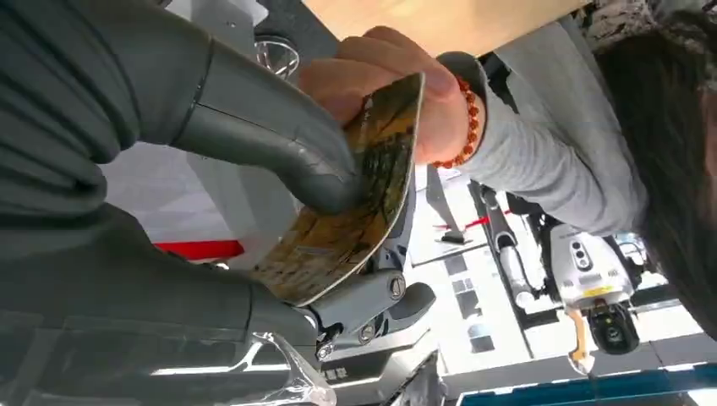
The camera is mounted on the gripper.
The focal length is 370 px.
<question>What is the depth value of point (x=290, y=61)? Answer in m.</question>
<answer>Approx. 1.657 m.</answer>
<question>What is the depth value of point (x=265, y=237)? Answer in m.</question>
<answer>Approx. 1.010 m.</answer>
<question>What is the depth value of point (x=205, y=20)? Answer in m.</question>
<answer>Approx. 1.168 m.</answer>
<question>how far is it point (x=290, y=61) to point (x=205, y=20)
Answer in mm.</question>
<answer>Approx. 525 mm.</answer>
